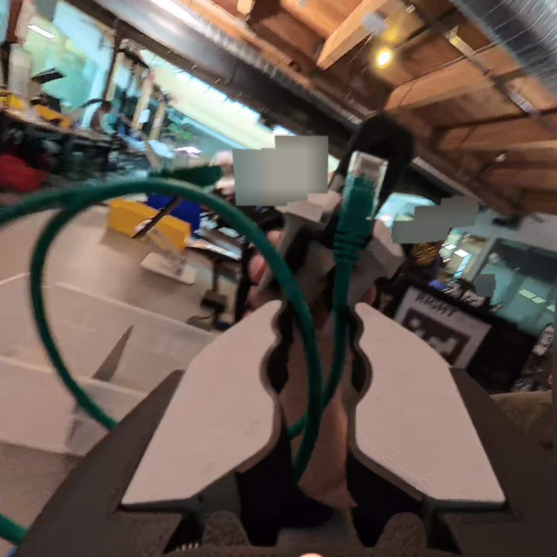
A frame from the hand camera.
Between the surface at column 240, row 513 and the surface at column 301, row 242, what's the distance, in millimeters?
161

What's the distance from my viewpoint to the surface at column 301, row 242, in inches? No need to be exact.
8

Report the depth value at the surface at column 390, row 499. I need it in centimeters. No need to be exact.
6

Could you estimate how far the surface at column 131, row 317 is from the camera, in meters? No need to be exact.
0.56

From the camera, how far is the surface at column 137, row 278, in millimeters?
1101

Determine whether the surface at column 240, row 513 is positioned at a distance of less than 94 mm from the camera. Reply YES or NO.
YES

